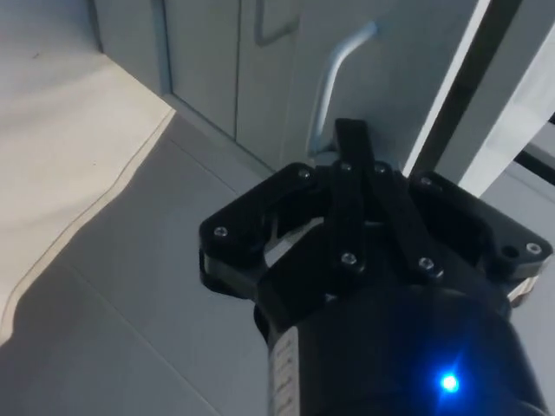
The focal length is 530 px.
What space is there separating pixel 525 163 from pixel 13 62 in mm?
1136

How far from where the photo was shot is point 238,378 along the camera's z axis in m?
1.13

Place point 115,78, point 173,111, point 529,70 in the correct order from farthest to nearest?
point 173,111 → point 115,78 → point 529,70

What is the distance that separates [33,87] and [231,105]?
0.19m

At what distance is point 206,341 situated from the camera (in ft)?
3.83

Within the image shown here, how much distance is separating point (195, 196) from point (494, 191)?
656mm

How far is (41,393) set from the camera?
1.25 m

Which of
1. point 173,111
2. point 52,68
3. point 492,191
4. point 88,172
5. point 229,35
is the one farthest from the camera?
point 492,191

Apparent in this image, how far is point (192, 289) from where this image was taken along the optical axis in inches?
47.35

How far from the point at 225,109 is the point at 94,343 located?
3.268 ft

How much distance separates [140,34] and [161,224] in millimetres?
872

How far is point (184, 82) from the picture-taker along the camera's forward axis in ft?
1.40

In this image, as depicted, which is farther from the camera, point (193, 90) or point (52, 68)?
point (52, 68)

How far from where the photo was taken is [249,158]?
0.42m

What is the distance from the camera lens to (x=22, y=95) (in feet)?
1.50

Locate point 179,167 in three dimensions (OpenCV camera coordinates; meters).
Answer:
(-0.243, -0.120, 1.277)

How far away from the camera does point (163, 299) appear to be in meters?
1.22

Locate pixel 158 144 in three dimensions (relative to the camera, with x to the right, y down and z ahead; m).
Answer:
(-0.300, -0.181, 1.308)

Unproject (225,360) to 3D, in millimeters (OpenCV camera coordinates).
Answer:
(-119, 311, 1150)

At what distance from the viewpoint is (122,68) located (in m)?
0.48

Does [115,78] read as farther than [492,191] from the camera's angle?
No

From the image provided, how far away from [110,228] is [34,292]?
0.827 ft

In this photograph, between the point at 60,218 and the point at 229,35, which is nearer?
the point at 229,35
